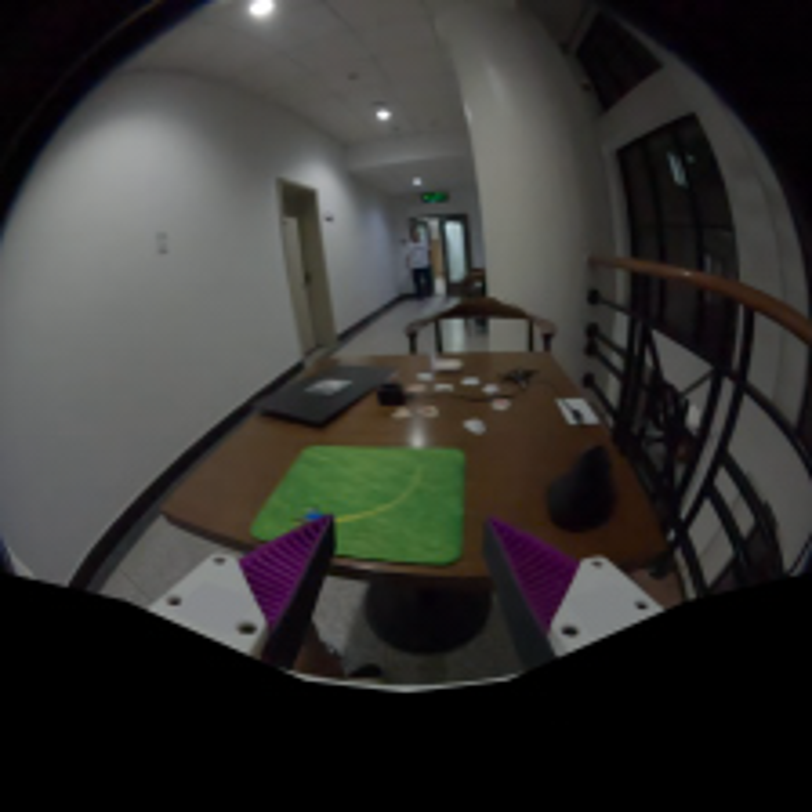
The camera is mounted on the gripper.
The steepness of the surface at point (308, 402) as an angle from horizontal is 1 degree.
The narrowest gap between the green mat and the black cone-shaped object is 9.9 cm.
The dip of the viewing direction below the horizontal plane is 26 degrees.
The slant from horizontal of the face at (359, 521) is 0 degrees.
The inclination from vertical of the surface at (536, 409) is 90 degrees.
